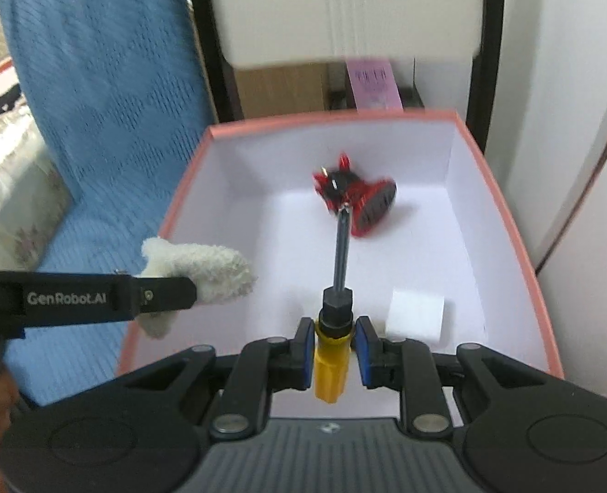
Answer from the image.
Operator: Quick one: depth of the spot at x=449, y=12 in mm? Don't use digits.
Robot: Two hundred sixty-nine millimetres.
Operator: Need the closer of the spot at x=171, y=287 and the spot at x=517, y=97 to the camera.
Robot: The spot at x=171, y=287.
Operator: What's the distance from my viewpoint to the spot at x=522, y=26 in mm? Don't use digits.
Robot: Three hundred two millimetres.
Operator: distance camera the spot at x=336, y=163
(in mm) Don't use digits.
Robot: Four hundred seventeen millimetres.
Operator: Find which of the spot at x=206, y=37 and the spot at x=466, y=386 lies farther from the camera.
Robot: The spot at x=206, y=37.
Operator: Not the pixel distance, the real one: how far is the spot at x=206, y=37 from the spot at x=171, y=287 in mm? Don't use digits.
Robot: Three hundred nine millimetres.
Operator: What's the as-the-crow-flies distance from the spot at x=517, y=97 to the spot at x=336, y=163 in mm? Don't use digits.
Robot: Two hundred seventy-six millimetres.
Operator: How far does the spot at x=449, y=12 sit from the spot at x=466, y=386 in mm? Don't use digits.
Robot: Three hundred sixty-two millimetres.
